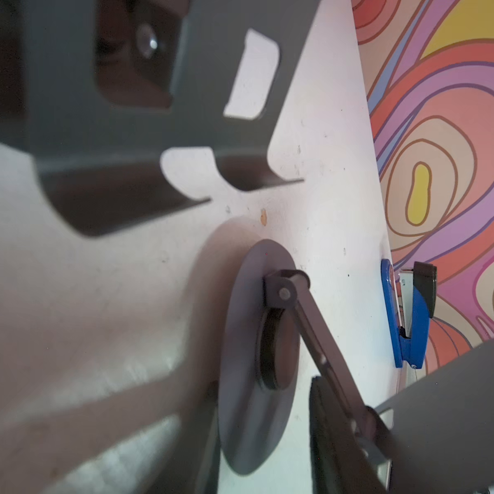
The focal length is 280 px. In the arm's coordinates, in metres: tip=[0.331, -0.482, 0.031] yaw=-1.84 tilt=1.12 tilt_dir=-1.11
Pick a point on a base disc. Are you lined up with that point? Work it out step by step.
Base disc: pixel (255, 408)
Where the gripper would land if lowered vertically: (239, 395)
Error right in the image ≈ 0.012 m
Error up in the image ≈ -0.008 m
Image right, in the arm's axes = (cos(yaw), sin(yaw)) = (cos(-1.84), sin(-1.84)) = (-0.266, -0.964)
Image up, in the arm's axes = (-sin(yaw), cos(yaw)) = (0.964, -0.266)
Move = error right × image right + error up × image up = 0.012 × (-0.266, -0.964) + (-0.008) × (0.964, -0.266) = (-0.011, -0.009) m
Target = tip + move = (0.331, -0.482) + (-0.011, -0.009) = (0.320, -0.491) m
Length of the move = √((-0.011)² + (-0.009)²) = 0.014 m
Lined up (within 0.02 m)? 0.014 < 0.02, so yes
